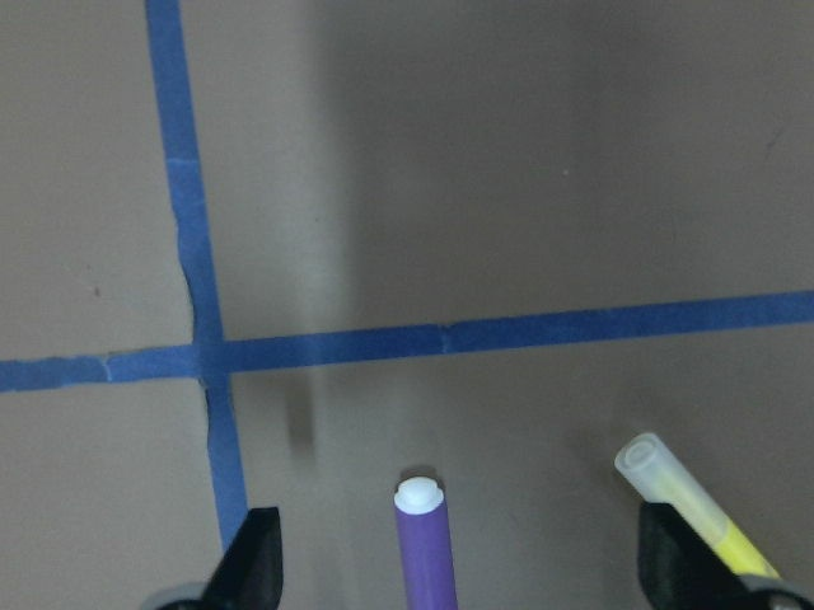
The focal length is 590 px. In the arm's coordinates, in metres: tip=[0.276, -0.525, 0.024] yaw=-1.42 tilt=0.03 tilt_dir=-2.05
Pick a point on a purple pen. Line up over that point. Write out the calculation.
Purple pen: at (426, 548)
Where the gripper would land: (448, 477)
Gap right in the picture ≈ -0.008 m
Gap up in the picture ≈ -0.021 m
Picture right, in the arm's axes = (cos(yaw), sin(yaw)) = (cos(-1.42), sin(-1.42)) = (0.150, -0.989)
Picture up, in the arm's axes = (-sin(yaw), cos(yaw)) = (0.989, 0.150)
Move = gap right * picture right + gap up * picture up = -0.008 * (0.150, -0.989) + (-0.021) * (0.989, 0.150) = (-0.022, 0.005) m
New position = tip + move = (0.276, -0.525) + (-0.022, 0.005) = (0.254, -0.520) m
Distance to move = sqrt((-0.022)^2 + 0.005^2) = 0.023 m
Lined up before the move (within 0.02 m)? 0.023 >= 0.02, so no
